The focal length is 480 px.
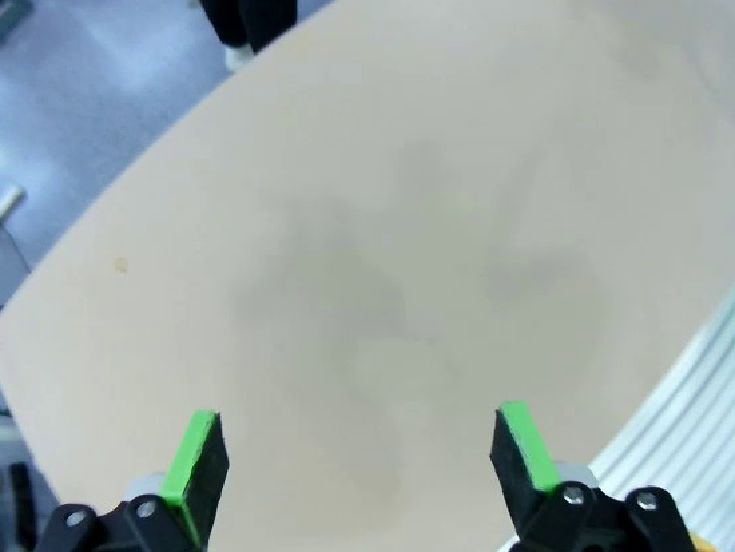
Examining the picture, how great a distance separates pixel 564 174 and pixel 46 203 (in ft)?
6.229

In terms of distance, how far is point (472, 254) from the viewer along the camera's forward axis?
1.557ft

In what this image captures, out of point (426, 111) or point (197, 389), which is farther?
point (426, 111)

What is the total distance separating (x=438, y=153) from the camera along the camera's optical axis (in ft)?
1.651

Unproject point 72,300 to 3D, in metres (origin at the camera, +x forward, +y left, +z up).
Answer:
(0.516, 0.358, -0.028)

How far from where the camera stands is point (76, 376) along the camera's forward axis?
49.3 cm

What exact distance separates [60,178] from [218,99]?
1.526m

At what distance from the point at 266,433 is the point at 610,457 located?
0.423m

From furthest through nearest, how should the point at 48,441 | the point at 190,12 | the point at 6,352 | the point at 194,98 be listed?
the point at 190,12 > the point at 194,98 > the point at 6,352 > the point at 48,441

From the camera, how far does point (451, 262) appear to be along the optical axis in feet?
1.559

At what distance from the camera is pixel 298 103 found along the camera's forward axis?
53.7 centimetres

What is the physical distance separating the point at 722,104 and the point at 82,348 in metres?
0.854

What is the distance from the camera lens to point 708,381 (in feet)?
1.764

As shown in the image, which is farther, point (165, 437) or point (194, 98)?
point (194, 98)

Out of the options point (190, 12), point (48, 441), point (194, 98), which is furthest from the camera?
point (190, 12)

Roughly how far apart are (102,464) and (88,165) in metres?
1.557

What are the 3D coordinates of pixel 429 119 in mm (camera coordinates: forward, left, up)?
(514, -69, 172)

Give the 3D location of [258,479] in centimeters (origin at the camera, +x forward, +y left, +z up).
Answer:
(44.7, 10.8, -20.2)

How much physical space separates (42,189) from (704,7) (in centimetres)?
216.2

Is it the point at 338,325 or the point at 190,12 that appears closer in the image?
the point at 338,325

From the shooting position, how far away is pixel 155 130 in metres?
1.634

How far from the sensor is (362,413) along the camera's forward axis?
1.481 feet

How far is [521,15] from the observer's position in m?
0.537
